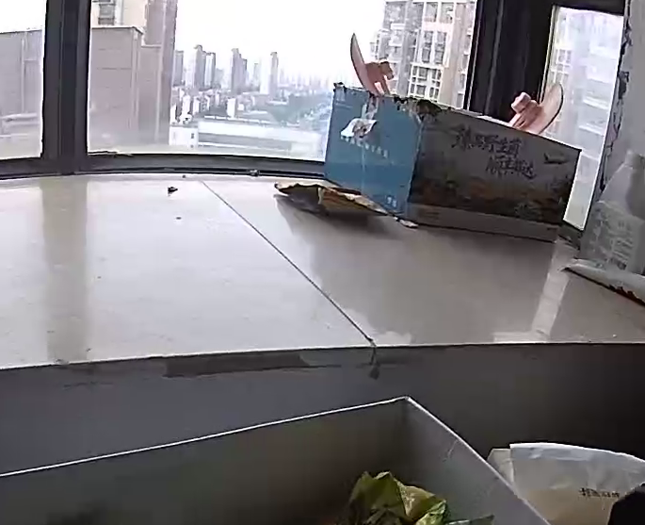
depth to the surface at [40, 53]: 72.7 centimeters
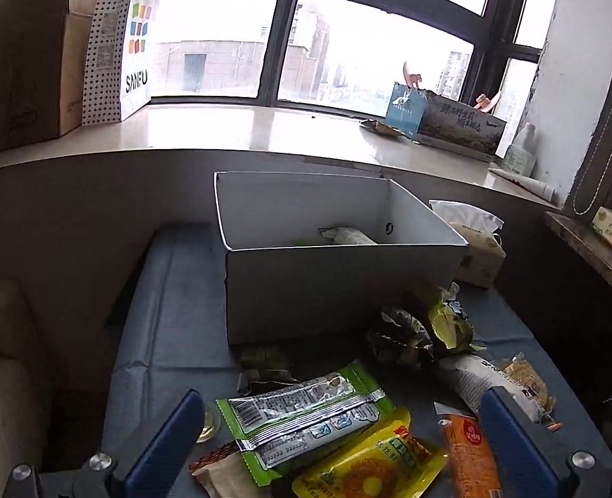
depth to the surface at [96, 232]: 52.9 centimeters
